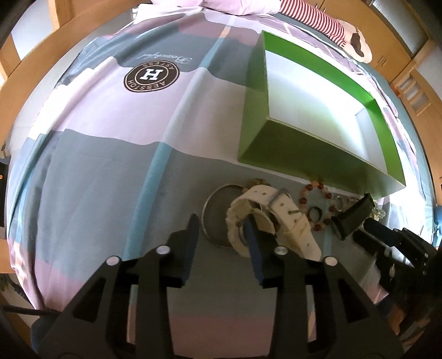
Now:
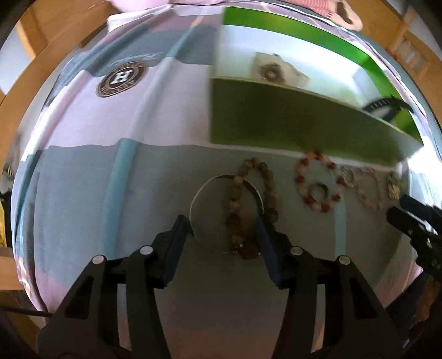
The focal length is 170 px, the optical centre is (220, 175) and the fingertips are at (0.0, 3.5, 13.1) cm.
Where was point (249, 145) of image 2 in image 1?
[269, 169]
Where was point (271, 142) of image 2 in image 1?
[288, 169]
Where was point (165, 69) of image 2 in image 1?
[199, 80]
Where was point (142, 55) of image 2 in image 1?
[173, 56]
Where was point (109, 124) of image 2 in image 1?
[140, 122]
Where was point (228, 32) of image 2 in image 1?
[266, 58]
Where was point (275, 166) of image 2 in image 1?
[286, 189]
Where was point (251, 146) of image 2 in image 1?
[271, 170]
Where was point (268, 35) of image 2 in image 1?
[288, 64]
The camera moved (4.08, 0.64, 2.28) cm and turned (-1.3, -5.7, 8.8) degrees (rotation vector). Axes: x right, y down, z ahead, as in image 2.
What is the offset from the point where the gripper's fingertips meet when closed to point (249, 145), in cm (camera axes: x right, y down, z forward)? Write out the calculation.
Match in image 1: (269, 169)
Lens distortion: small
Corrected for the turn = (269, 169) rotated by (1.3, 5.7, -8.8) degrees = (286, 156)
Parallax in x = 286 - 249 = 37 px
Pixels from centre = 286 - 220 = 66 px
Depth = (focal length * move right - pixels from centre * move ahead) / parallax = (170 * 4.08 - 66 * 2.28) / 37 = (693.6 - 150.48) / 37 = 543.12 / 37 = 14.7 cm
Right of the camera = (x - centre x) * depth / focal length = (249 - 220) * 14.7 / 170 = 2.5 cm
Down from the camera = (y - centre y) * depth / focal length = (145 - 175) * 14.7 / 170 = -2.6 cm
Offset = (right, down, depth) - fingertips = (2.5, -2.6, 14.7) - (0.0, 3.5, 13.1) = (2.5, -6.1, 1.6) cm
Would closing now pinch that exact spot? no
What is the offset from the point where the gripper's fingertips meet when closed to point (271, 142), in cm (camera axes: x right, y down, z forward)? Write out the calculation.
Match in image 1: (288, 169)
Lens distortion: small
Corrected for the turn = (288, 169) rotated by (1.3, 5.7, -8.8) degrees = (306, 153)
Parallax in x = 306 - 271 = 35 px
Pixels from centre = 306 - 220 = 86 px
Depth = (focal length * move right - pixels from centre * move ahead) / parallax = (170 * 4.08 - 86 * 2.28) / 35 = (693.6 - 196.08) / 35 = 497.52 / 35 = 14.2 cm
Right of the camera ~ 4.4 cm
Down from the camera ~ -3.0 cm
Offset = (right, down, depth) - fingertips = (4.4, -3.0, 14.2) - (0.0, 3.5, 13.1) = (4.4, -6.5, 1.1) cm
Would closing now pinch that exact spot? no
